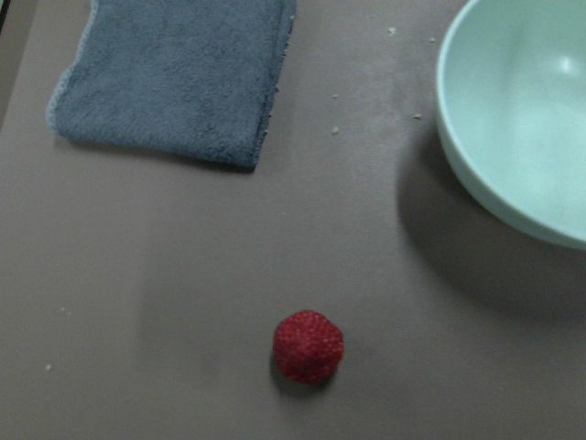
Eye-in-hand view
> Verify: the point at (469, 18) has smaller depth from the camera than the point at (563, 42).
yes
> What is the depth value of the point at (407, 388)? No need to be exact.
199mm
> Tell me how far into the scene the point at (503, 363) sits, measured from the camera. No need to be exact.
198mm
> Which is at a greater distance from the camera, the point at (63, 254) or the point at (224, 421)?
the point at (63, 254)
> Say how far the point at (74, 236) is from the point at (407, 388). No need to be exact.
191mm
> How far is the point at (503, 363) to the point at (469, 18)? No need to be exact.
159mm
